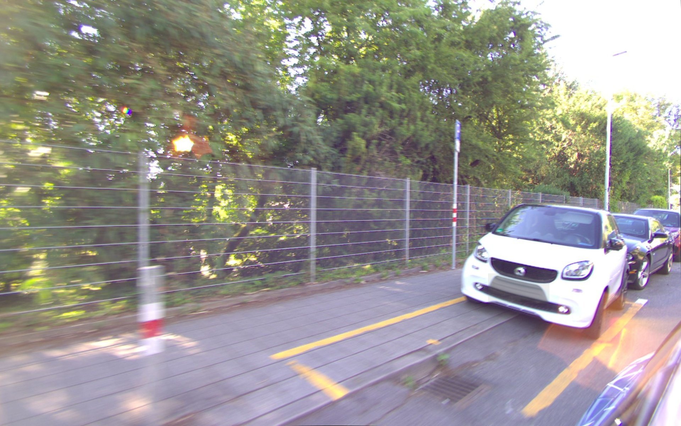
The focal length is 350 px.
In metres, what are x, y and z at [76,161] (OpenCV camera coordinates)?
(-2.89, -0.51, 3.92)

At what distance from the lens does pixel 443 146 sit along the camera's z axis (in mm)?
9862

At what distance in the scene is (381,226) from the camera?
7423 mm

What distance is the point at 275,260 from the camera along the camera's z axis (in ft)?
37.4

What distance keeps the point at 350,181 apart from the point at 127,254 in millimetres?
4003

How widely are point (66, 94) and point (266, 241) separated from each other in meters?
7.96

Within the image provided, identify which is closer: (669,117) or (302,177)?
(302,177)

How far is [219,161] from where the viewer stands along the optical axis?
5840 mm

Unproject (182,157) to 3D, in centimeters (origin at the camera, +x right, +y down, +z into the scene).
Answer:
(-222, -72, 511)

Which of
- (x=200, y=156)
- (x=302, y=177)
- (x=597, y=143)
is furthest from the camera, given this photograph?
(x=597, y=143)

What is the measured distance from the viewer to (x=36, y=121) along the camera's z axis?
163 inches

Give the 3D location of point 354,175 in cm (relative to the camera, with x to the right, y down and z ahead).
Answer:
(37, -66, 713)

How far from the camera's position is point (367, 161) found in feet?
22.7

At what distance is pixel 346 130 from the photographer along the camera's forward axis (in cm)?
680

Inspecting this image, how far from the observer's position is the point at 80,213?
13.7 ft

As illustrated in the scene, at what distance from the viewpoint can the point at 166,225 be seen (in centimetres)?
473

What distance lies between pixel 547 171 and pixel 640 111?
41.8 m

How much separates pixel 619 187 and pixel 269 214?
20.8 meters

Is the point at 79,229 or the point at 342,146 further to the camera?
the point at 342,146

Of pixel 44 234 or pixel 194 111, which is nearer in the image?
pixel 44 234

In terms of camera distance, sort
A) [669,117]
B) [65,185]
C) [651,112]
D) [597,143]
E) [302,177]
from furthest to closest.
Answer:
1. [669,117]
2. [651,112]
3. [597,143]
4. [302,177]
5. [65,185]

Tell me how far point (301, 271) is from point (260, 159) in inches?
288

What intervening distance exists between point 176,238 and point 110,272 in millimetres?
916
